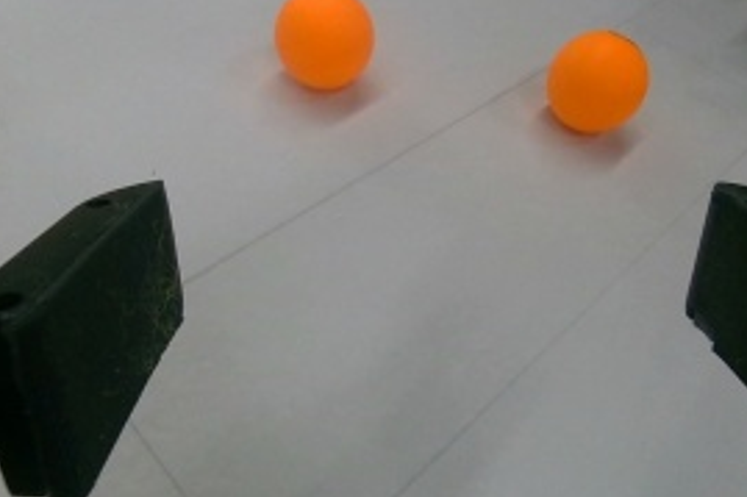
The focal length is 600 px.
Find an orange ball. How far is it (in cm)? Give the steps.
Pixel: (326, 20)
Endpoints: (276, 36), (373, 36)
Span in pixels = 373 - 276 = 97 px
Actual span: about 3.8 cm
Distance = focal length * actual span / span in pixels = 600 * 3.8 / 97 = 23.5 cm
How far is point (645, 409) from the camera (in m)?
0.183
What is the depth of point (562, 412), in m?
0.179
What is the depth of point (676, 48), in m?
0.312
